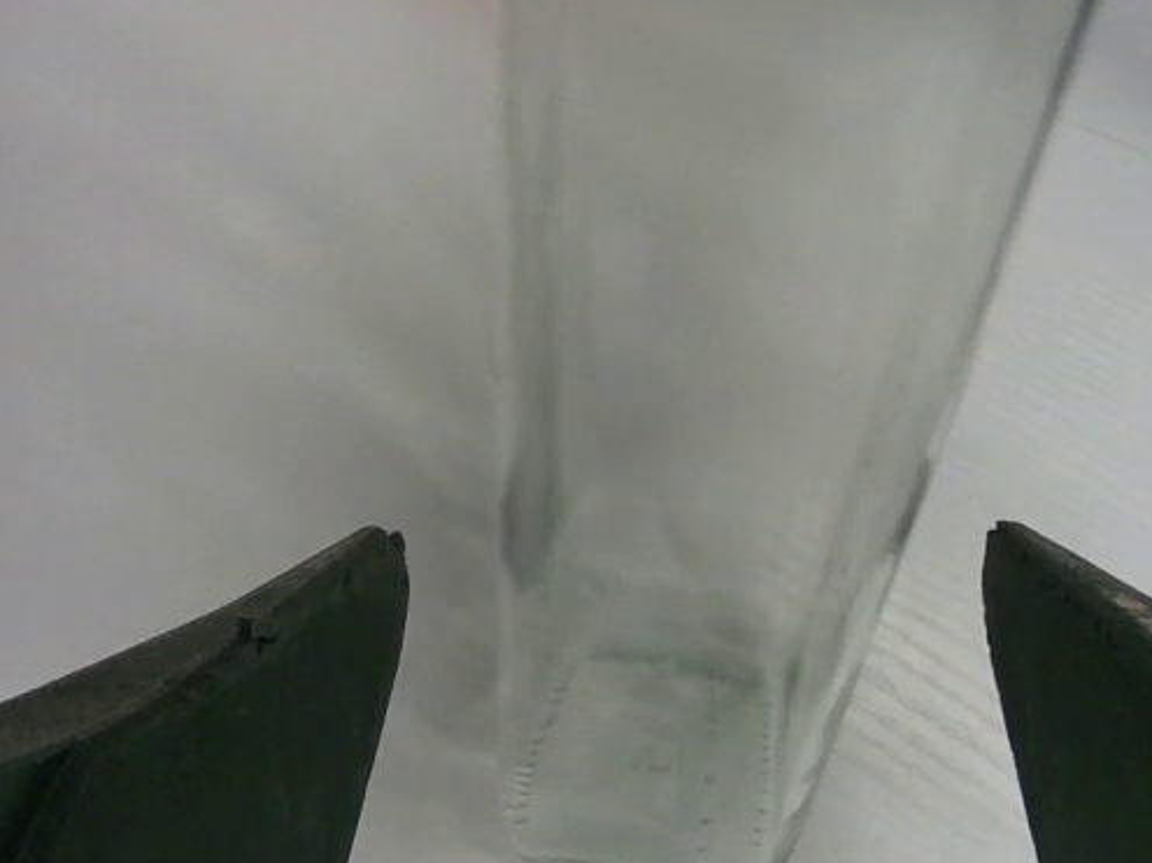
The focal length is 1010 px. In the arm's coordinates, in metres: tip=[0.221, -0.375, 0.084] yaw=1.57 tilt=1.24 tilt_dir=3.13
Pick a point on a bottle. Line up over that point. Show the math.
Bottle: pixel (794, 24)
Going straight down, the gripper lands at: (685, 629)
Offset right in the image ≈ 0.030 m
Offset up in the image ≈ 0.160 m
Image right, in the arm's axes = (cos(yaw), sin(yaw)) = (cos(1.57), sin(1.57)) = (0.001, 1.000)
Image up, in the arm's axes = (-sin(yaw), cos(yaw)) = (-1.000, 0.001)
Move = offset right · image right + offset up · image up = 0.030 · (0.001, 1.000) + 0.160 · (-1.000, 0.001) = (-0.160, 0.030) m
Target = tip + move = (0.221, -0.375) + (-0.160, 0.030) = (0.061, -0.345) m
Distance to move = √((-0.160)² + 0.030²) = 0.163 m
Lined up before moving (within 0.02 m)? 0.163 ≥ 0.02, so no
